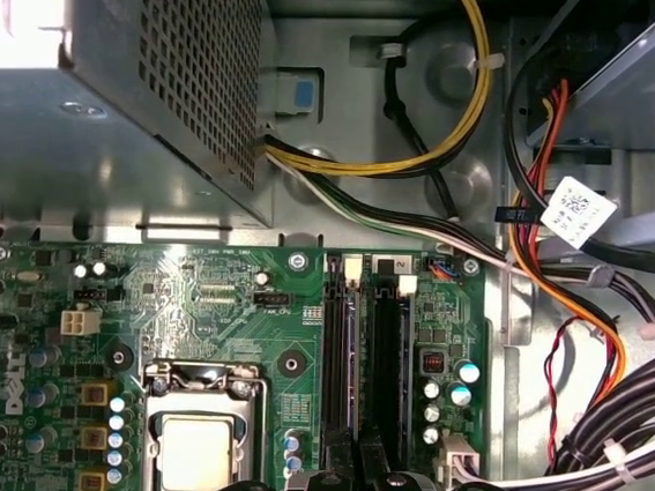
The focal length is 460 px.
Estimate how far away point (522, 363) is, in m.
0.199
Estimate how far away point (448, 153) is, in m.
0.167
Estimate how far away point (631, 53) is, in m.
0.125
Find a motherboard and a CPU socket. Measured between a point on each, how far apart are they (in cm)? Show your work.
Motherboard: pixel (138, 379), depth ≈ 19.5 cm
CPU socket: pixel (205, 444), depth ≈ 18.7 cm
Difference in the image plane ≈ 3.9 cm
Depth difference = 19.5 - 18.7 = 0.8 cm
Distance = √(difference in the image plane² + depth difference²) = √(3.9² + 0.8²) = 4.0 cm
